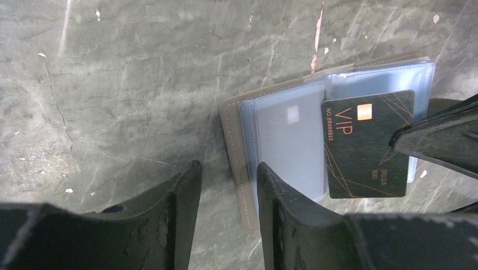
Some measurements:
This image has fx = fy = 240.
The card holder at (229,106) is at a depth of 5.7 inches.
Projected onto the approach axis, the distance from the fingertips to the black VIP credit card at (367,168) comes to 0.5 inches.
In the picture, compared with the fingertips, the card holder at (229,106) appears higher.
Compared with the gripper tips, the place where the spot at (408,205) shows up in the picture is lower.
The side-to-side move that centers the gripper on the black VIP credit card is 3.9 inches to the right.
